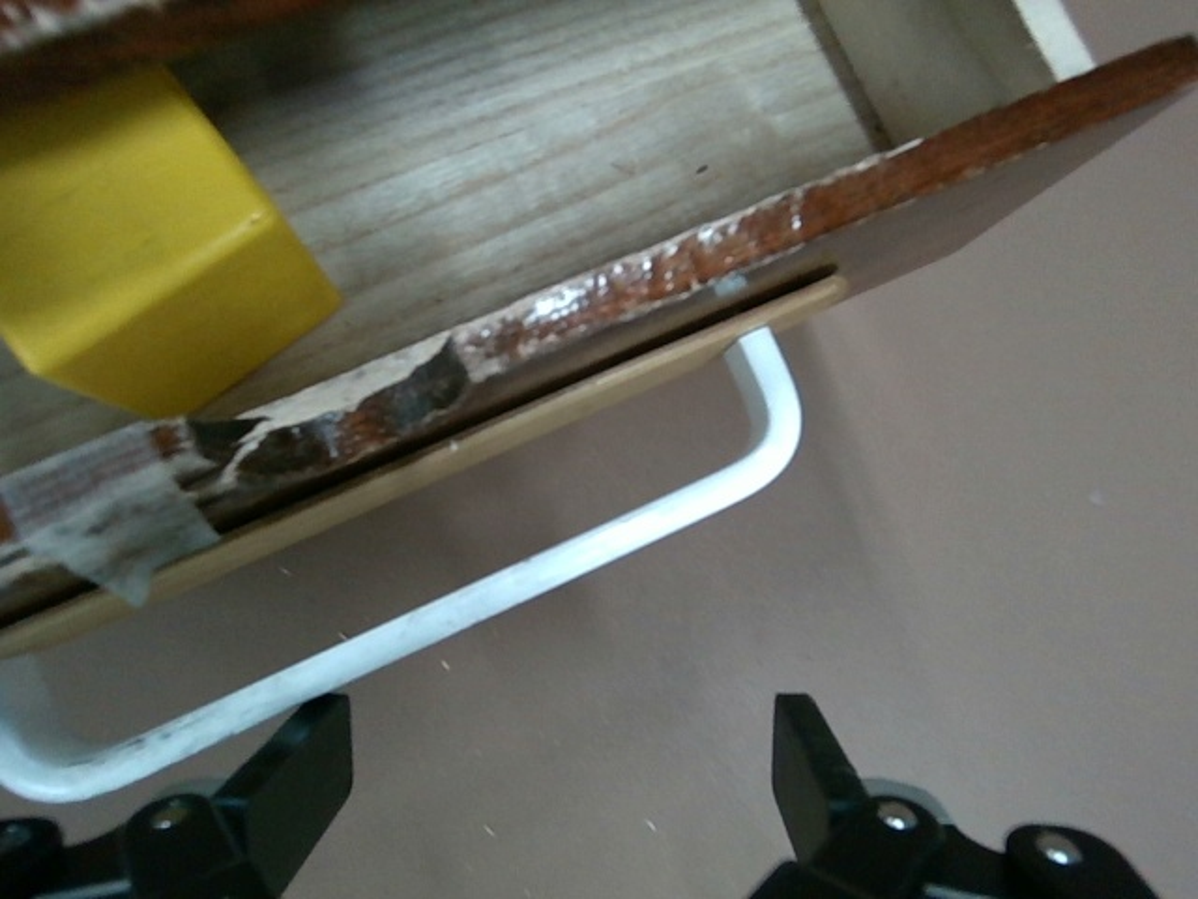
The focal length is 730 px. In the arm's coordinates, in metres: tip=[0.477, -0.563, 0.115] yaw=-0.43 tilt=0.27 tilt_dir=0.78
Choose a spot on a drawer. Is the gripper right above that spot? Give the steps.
Drawer: pixel (745, 163)
Going straight down, the gripper lands at: (550, 667)
Gap right in the picture: about 0.053 m
Gap up in the picture: about 0.145 m
Picture right, in the arm's axes = (cos(yaw), sin(yaw)) = (cos(-0.43), sin(-0.43)) = (0.909, -0.417)
Picture up, in the arm's axes = (-sin(yaw), cos(yaw)) = (0.417, 0.909)
Move = gap right * picture right + gap up * picture up = 0.053 * (0.909, -0.417) + 0.145 * (0.417, 0.909) = (0.109, 0.110) m
Target = tip + move = (0.477, -0.563) + (0.109, 0.110) = (0.586, -0.453) m
Distance to move = sqrt(0.109^2 + 0.110^2) = 0.155 m
Lined up (within 0.02 m)? 0.155 >= 0.02, so no
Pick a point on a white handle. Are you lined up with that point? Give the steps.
White handle: pixel (47, 766)
Going straight down, the gripper lands at: (550, 667)
Gap right in the picture: about -0.094 m
Gap up in the picture: about 0.002 m
Picture right, in the arm's axes = (cos(yaw), sin(yaw)) = (cos(-0.43), sin(-0.43)) = (0.909, -0.417)
Picture up, in the arm's axes = (-sin(yaw), cos(yaw)) = (0.417, 0.909)
Move = gap right * picture right + gap up * picture up = -0.094 * (0.909, -0.417) + 0.002 * (0.417, 0.909) = (-0.085, 0.041) m
Target = tip + move = (0.477, -0.563) + (-0.085, 0.041) = (0.392, -0.522) m
Distance to move = sqrt((-0.085)^2 + 0.041^2) = 0.094 m
Lined up (within 0.02 m)? 0.094 >= 0.02, so no
